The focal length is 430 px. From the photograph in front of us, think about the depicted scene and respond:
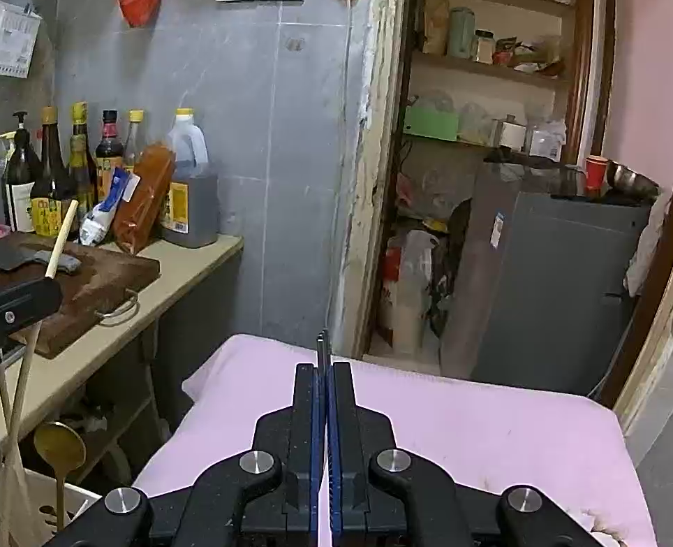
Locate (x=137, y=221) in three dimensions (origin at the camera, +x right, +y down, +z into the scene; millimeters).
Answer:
(-352, -91, 699)

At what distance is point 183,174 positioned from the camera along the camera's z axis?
70.9 cm

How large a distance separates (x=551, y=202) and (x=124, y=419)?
45.82 inches

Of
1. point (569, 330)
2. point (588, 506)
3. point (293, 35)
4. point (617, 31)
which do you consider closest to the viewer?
point (588, 506)

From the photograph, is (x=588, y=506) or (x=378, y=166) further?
(x=378, y=166)

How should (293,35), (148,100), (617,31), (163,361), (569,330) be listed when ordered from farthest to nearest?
1. (617,31)
2. (569,330)
3. (163,361)
4. (148,100)
5. (293,35)

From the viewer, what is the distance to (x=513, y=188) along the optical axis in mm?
1079

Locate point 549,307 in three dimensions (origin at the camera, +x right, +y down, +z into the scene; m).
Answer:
(0.622, 0.099, 1.141)

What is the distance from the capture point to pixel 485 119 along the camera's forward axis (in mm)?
1828

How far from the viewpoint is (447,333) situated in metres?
1.66

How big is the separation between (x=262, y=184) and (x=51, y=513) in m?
0.69

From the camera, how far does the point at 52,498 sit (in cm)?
17.1

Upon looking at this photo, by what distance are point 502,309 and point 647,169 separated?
0.71m

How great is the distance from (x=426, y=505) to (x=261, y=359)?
42.5 centimetres

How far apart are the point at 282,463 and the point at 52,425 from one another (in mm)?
160

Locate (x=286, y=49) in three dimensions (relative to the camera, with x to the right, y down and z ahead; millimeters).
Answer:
(-84, -395, 681)

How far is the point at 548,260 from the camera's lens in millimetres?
1089

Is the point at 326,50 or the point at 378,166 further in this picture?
the point at 378,166

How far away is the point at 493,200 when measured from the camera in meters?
1.25

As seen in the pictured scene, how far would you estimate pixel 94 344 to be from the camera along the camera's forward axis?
1.507 ft

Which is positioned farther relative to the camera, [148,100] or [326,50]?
[148,100]

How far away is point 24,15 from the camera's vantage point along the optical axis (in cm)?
57.7

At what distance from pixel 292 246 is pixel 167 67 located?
0.44 meters
